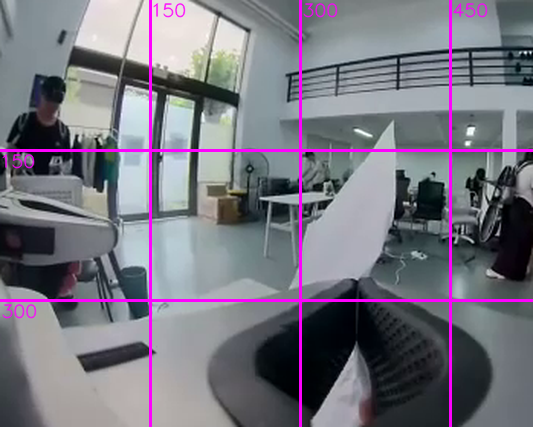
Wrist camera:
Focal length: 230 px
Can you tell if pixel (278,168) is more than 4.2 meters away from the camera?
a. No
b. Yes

b. Yes

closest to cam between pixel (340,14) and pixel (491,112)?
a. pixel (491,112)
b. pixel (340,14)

a. pixel (491,112)

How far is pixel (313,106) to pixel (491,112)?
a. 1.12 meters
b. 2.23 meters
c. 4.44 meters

c. 4.44 meters

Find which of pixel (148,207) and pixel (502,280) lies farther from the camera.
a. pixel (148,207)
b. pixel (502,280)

a. pixel (148,207)

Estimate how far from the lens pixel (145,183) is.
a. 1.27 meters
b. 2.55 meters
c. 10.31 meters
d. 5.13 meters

d. 5.13 meters

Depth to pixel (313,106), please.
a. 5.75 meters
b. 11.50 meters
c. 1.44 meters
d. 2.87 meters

a. 5.75 meters

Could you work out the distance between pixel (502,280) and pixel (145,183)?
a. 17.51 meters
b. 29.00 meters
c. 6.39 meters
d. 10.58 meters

c. 6.39 meters

